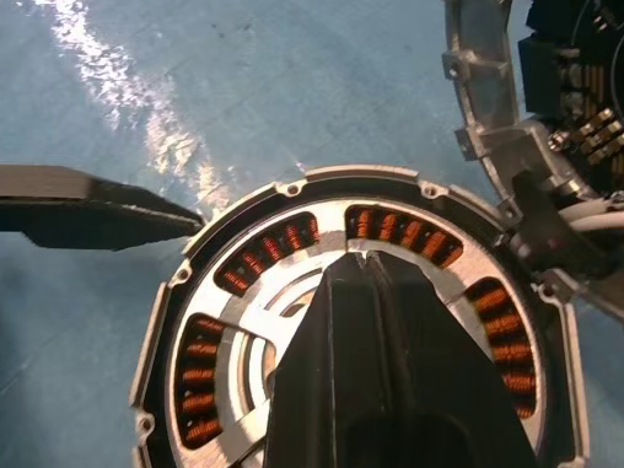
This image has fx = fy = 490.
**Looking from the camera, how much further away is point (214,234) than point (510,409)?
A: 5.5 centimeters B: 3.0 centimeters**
A

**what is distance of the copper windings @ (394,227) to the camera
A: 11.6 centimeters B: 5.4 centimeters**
A

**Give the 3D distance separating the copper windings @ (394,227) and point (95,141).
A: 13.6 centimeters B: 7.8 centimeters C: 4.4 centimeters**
A

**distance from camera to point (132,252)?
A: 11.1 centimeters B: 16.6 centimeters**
B

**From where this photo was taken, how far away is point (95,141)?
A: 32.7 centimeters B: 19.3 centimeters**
B

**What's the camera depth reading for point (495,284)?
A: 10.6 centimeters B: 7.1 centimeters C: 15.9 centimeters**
A

